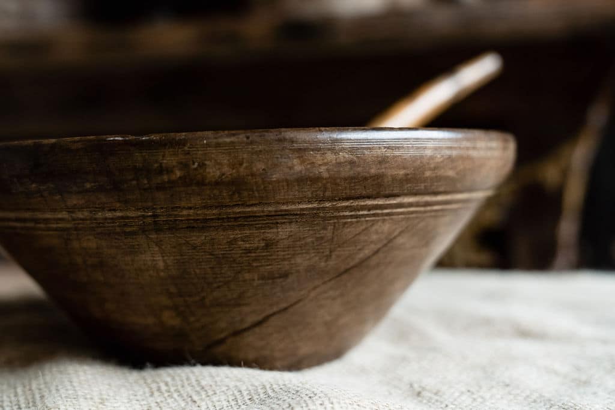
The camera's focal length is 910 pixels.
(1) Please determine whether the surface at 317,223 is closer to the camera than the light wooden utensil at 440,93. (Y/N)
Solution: Y
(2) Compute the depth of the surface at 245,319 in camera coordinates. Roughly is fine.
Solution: around 39 cm
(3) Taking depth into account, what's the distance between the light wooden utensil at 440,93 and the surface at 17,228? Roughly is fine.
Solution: around 23 cm
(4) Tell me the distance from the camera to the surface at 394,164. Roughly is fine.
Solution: around 36 cm
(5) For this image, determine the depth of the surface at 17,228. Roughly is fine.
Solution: around 39 cm
